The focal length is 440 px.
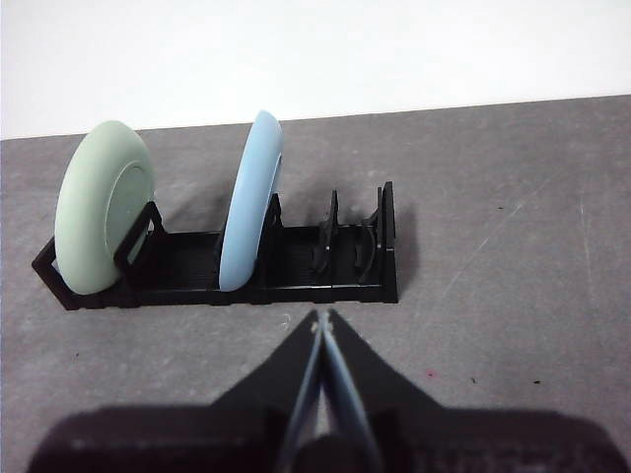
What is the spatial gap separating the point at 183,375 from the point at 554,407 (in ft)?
1.105

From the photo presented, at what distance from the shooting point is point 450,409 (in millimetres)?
57

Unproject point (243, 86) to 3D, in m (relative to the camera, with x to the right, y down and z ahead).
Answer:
(-0.145, -0.270, 0.805)

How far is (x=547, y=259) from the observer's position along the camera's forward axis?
19.13 inches

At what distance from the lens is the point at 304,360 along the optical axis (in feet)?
0.315

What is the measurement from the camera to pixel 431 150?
680 mm

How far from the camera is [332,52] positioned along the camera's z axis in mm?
748

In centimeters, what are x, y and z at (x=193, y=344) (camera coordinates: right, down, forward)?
(-13.7, 11.6, 47.1)

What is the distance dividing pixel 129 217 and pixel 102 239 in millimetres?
63

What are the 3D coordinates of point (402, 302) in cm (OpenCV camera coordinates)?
(8.4, 7.1, 47.3)

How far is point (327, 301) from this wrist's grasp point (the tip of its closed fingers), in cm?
35.7

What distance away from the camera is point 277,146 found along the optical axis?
1.379 feet

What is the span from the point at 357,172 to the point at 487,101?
286 millimetres

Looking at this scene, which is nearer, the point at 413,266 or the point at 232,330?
the point at 232,330

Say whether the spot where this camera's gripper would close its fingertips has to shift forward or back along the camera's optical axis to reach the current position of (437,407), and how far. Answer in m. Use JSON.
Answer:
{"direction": "back", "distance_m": 0.056}

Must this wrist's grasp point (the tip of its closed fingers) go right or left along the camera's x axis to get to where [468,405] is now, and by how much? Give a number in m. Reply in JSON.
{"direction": "right", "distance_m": 0.124}

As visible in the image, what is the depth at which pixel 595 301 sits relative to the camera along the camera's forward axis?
43.7 cm

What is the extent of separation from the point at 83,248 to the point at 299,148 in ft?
1.310

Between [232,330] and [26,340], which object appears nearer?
[232,330]

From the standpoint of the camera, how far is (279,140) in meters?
0.423

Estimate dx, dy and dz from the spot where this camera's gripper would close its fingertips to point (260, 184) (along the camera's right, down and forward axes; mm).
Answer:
(-55, -71, 258)

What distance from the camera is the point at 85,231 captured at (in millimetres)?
423

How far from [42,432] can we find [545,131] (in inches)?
28.86

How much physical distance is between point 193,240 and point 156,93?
0.401 m

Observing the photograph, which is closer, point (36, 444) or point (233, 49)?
point (36, 444)

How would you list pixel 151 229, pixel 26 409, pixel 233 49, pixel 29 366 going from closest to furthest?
pixel 26 409, pixel 29 366, pixel 151 229, pixel 233 49

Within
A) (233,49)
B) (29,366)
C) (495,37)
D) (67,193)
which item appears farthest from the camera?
(233,49)
